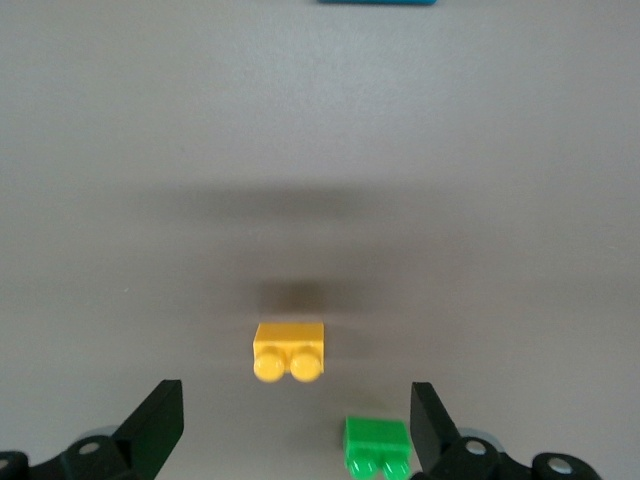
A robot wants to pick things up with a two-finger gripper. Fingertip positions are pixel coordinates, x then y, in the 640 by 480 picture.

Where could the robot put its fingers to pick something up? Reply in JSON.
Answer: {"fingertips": [[247, 353], [335, 338]]}

